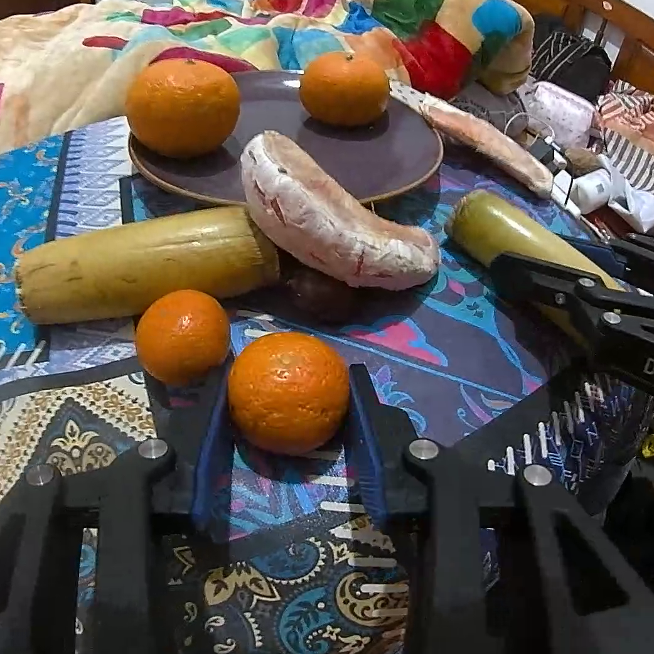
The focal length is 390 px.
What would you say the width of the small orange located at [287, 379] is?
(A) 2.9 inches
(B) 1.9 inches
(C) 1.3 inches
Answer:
C
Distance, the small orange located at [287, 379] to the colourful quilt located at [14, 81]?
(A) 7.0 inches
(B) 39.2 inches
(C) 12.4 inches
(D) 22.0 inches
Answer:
D
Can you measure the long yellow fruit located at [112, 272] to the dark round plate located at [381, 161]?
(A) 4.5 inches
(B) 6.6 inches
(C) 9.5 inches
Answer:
B
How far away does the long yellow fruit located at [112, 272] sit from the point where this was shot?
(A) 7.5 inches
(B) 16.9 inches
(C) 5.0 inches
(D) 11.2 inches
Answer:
C
